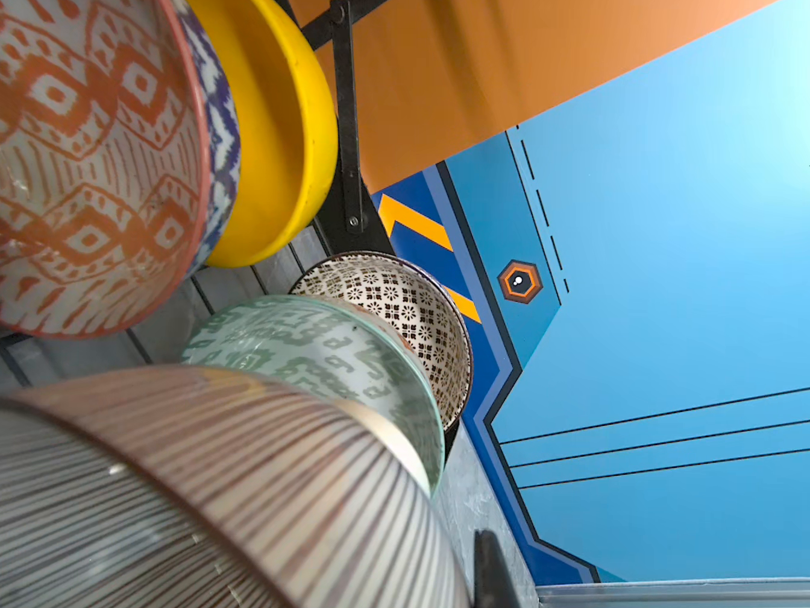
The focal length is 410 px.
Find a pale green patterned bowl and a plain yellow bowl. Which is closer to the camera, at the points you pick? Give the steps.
Pale green patterned bowl: at (247, 336), depth ~ 17.2 cm
Plain yellow bowl: at (279, 87), depth ~ 15.2 cm
Depths: 15.2 < 17.2
Closer: plain yellow bowl
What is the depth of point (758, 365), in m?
0.40
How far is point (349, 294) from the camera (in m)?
0.23
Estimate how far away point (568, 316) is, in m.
0.43
